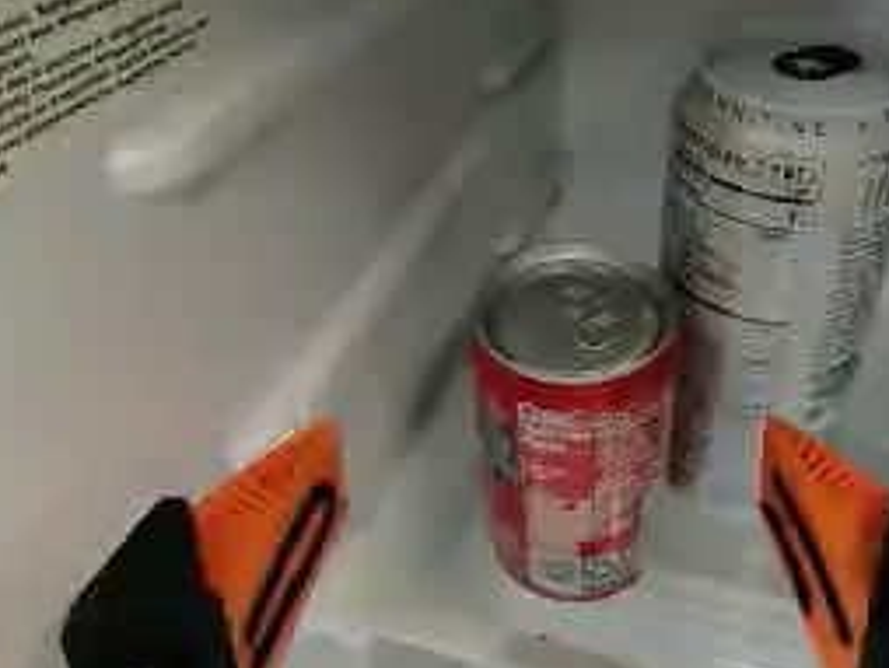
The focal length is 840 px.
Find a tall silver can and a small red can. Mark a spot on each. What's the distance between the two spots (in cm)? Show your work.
Tall silver can: at (785, 246), depth ≈ 21.6 cm
Small red can: at (575, 442), depth ≈ 22.0 cm
Offset across the image ≈ 7.5 cm
Depth offset = 22.0 - 21.6 = 0.4 cm
Total distance = √(offset across the image² + depth offset²) = √(7.5² + 0.4²) = 7.5 cm
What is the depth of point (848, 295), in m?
0.227
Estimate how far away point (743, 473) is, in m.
0.269
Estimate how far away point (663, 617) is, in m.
0.269
